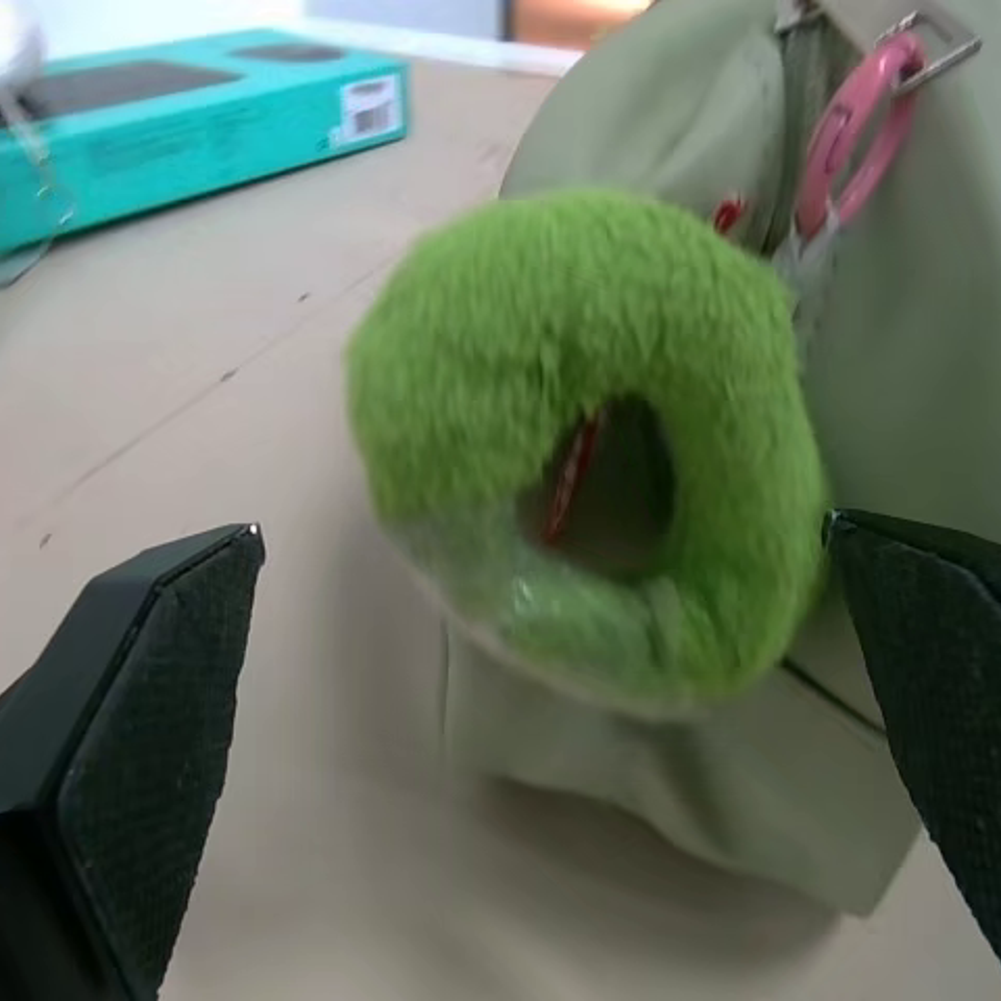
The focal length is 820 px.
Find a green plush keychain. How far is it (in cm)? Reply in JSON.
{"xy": [549, 307], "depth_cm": 8.9}
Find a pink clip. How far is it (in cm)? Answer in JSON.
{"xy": [897, 57], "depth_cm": 10.3}
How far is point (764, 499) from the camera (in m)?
0.09
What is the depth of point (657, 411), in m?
0.09
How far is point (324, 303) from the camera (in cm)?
36.7
